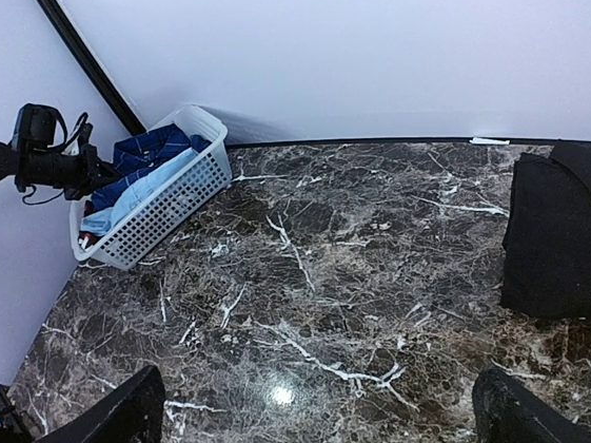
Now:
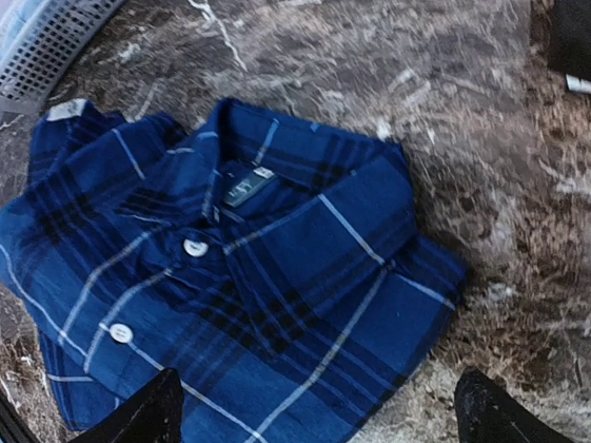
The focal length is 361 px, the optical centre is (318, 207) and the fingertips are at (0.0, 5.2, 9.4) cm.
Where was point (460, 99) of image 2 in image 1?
[448, 323]
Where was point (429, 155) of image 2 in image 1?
[426, 357]
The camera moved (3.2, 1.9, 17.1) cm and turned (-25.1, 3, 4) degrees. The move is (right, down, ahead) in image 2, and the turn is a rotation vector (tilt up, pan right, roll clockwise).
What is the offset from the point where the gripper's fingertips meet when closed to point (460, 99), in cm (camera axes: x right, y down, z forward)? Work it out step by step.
Same point in image 1: (448, 323)
Lens distortion: too large to triangulate
Estimated depth ≈ 21.1 cm
Right of the camera ≈ 9.1 cm
Down from the camera ≈ -6.9 cm
From the fingertips = (right, down, depth) − fingertips = (9.1, -6.9, 21.1) − (0.0, 5.2, 9.4) = (9.1, -12.1, 11.7) cm
Between the fingers? no
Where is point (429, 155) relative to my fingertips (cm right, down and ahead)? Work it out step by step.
Same point in image 1: (426, 357)
Lens distortion: too large to triangulate
Estimated depth ≈ 20.9 cm
Right of the camera ≈ 6.7 cm
Down from the camera ≈ -3.1 cm
From the fingertips = (right, down, depth) − fingertips = (6.7, -3.1, 20.9) − (0.0, 5.2, 9.4) = (6.7, -8.3, 11.5) cm
Between the fingers? no
